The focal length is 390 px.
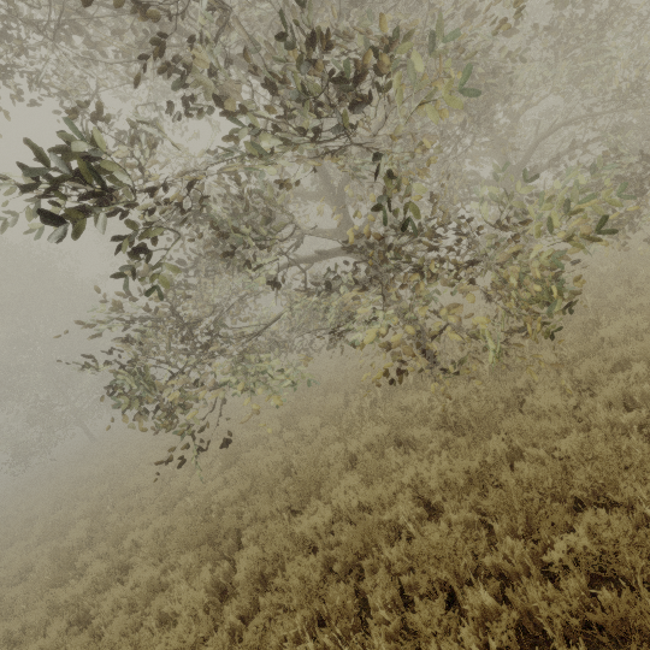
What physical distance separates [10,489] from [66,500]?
18799mm

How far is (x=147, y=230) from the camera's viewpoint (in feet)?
12.9

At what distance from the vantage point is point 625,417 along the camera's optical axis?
5320 mm

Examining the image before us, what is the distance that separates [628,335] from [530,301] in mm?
3917

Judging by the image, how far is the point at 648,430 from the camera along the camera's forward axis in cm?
529

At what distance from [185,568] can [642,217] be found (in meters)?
11.8

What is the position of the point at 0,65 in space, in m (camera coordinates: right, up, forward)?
(-4.23, 3.39, 4.91)

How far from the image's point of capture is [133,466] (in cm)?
1740

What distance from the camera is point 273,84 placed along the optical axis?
369 centimetres

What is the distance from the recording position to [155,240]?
13.8 ft

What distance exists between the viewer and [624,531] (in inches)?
153

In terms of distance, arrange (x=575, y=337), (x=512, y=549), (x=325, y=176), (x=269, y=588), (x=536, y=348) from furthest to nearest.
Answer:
(x=325, y=176) → (x=536, y=348) → (x=575, y=337) → (x=269, y=588) → (x=512, y=549)

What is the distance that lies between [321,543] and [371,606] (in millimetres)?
1676

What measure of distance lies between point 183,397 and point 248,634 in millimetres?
4191

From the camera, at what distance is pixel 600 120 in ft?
60.9

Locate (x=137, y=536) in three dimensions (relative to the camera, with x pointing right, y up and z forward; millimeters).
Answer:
(-4388, -4931, 9319)

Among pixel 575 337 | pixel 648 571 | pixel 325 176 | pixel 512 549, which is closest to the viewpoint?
pixel 648 571

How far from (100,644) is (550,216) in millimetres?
8717

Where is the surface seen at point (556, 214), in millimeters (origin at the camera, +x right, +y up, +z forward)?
(2506, 1198, 4089)

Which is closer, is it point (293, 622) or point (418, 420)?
point (293, 622)

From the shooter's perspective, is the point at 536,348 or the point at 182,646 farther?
the point at 536,348

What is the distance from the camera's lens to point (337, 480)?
7330 mm

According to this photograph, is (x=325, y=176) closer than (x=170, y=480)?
Yes
